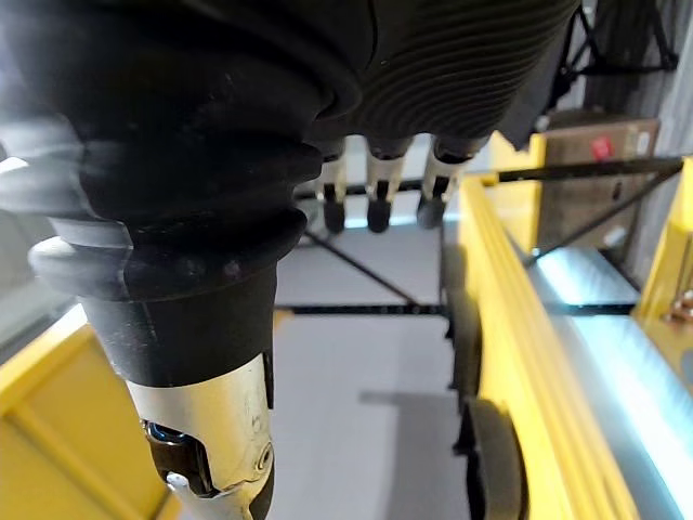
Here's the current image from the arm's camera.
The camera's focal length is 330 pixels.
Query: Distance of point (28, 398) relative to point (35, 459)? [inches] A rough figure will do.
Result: 4 inches.
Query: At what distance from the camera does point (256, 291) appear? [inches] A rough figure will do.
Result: 2 inches.
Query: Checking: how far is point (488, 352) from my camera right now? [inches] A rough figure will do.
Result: 20 inches.
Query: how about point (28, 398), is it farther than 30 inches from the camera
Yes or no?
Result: No.
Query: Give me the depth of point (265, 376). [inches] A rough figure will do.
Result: 3 inches.
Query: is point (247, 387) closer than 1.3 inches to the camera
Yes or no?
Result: No.
